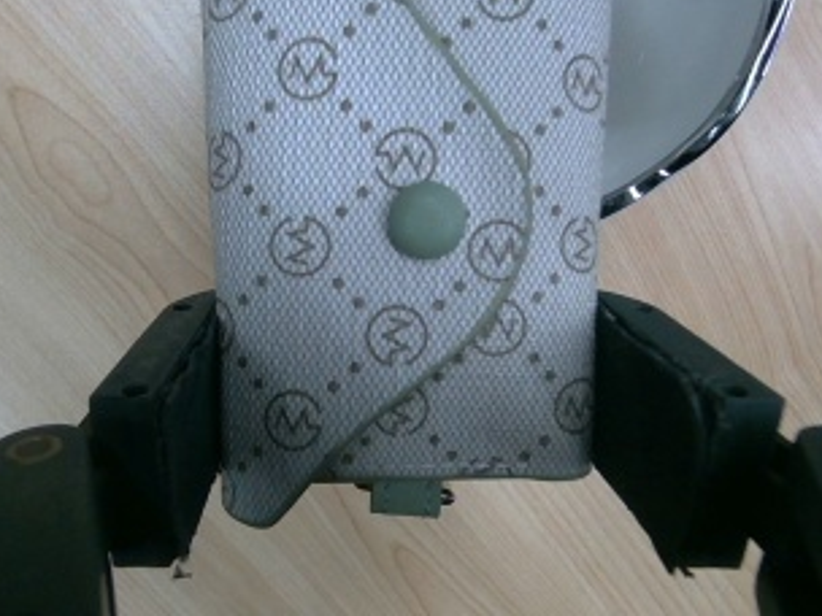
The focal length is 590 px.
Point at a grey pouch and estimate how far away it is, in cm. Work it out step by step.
Location: (406, 222)
Opposite edges: (217, 247), (596, 247)
Size in the image = 596 − 217 = 379 px
Actual size ≈ 5.3 cm
Depth = focal length × actual size / size in the image = 590 × 5.3 / 379 = 8.3 cm
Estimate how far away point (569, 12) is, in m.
0.078
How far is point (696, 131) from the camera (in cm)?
13.0
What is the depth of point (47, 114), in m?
0.190
